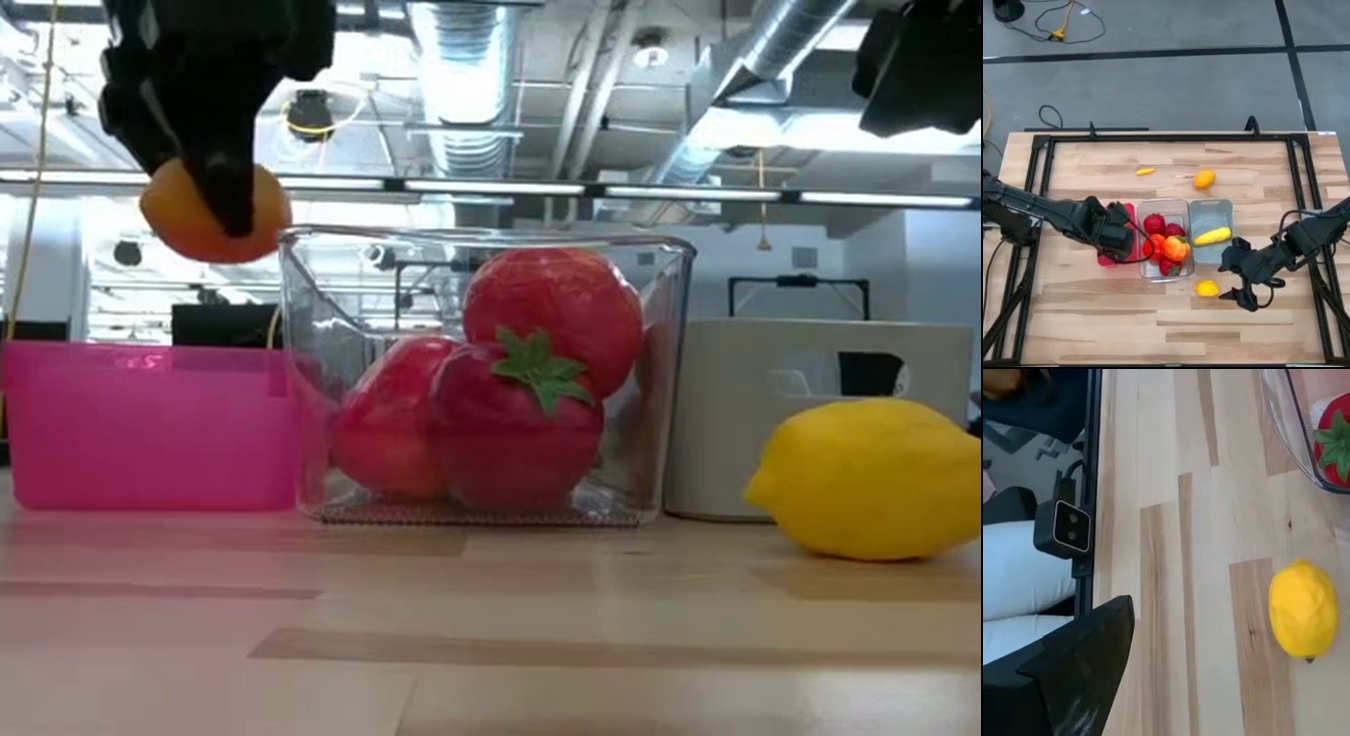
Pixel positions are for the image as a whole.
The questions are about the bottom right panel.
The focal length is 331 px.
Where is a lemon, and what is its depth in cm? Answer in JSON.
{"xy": [1302, 611], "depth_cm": 21.0}
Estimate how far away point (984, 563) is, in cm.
59.6
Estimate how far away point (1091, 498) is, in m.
0.36
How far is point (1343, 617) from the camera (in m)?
0.24
